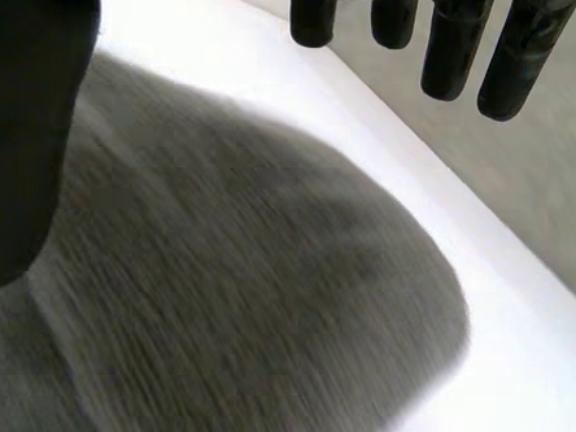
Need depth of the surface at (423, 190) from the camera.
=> 60.7 cm
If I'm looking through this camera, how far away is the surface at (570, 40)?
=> 63.0 cm
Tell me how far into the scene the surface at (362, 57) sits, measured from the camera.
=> 84.6 cm
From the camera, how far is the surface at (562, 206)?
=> 63.0 cm
